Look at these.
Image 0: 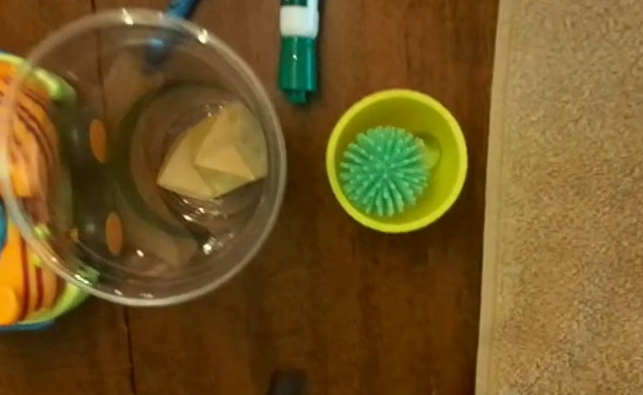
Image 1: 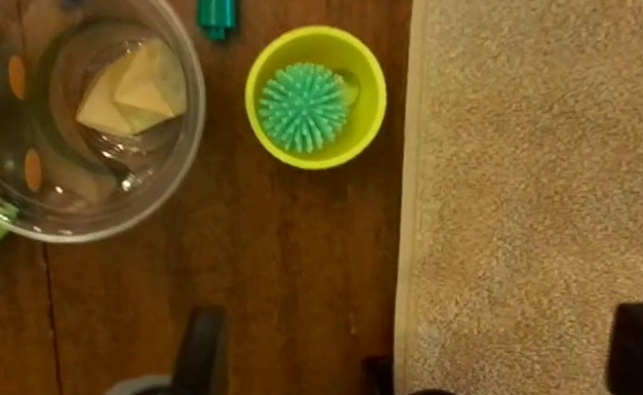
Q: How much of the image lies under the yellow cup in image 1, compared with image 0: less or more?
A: more
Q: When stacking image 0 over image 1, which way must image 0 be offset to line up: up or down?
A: up
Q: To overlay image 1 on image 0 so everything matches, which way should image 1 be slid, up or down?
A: down
